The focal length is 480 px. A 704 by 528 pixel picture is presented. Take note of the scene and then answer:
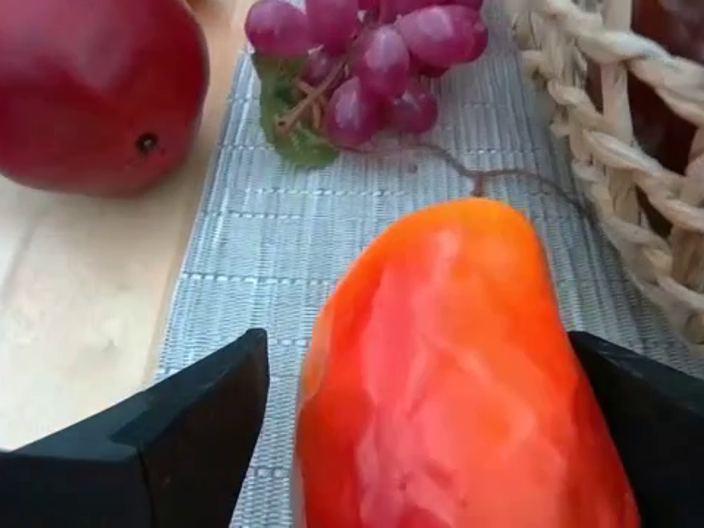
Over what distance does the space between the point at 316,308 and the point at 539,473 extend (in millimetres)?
85

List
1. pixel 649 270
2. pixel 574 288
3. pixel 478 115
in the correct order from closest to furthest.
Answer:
pixel 649 270 < pixel 574 288 < pixel 478 115

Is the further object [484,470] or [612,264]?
[612,264]

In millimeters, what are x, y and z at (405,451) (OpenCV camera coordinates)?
(9, 30, 75)

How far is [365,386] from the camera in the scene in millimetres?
83

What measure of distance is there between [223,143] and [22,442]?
0.11 metres

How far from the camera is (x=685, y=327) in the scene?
4.37 inches

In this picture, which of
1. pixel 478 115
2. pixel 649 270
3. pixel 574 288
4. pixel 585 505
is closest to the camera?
pixel 585 505

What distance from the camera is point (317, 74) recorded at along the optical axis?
0.516 feet

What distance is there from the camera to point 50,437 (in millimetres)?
62

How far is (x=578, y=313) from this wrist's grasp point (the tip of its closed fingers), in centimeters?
6.0

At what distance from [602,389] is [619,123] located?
0.06 meters

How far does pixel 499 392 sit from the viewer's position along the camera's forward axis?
0.08m

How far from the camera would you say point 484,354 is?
82 mm

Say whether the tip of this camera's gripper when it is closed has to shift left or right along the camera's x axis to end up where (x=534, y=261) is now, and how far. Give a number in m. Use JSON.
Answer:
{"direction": "right", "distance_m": 0.021}

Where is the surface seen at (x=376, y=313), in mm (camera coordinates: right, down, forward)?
(5, 9, 90)

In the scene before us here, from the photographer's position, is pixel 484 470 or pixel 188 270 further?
pixel 188 270

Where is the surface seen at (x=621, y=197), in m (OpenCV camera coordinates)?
(0.066, -0.016, 0.113)

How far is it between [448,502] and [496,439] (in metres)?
0.01

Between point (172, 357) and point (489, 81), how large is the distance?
0.15 m

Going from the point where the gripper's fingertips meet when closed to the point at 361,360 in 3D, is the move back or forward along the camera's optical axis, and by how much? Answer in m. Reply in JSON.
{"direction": "back", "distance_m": 0.022}

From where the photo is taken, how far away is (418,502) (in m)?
0.07

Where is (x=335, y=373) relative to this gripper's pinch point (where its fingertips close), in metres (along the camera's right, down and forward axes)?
(-0.020, 0.001, -0.020)

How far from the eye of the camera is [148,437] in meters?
0.06

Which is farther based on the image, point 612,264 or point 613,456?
point 612,264

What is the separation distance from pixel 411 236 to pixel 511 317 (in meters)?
0.03

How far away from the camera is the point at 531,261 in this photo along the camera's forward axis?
9.6cm
